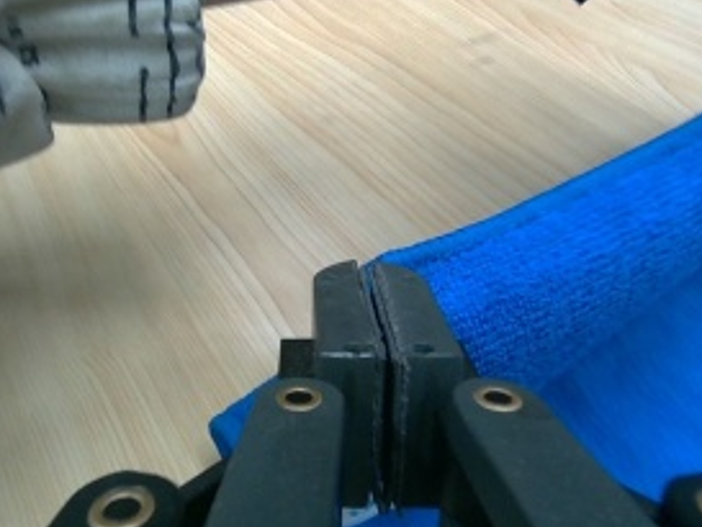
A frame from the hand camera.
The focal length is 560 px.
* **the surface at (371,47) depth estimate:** 32.9 centimeters.
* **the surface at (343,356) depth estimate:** 7.6 centimeters.
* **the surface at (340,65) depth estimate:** 31.6 centimeters.
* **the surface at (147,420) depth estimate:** 17.2 centimeters.
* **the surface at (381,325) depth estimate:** 8.7 centimeters.
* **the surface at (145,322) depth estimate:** 19.7 centimeters.
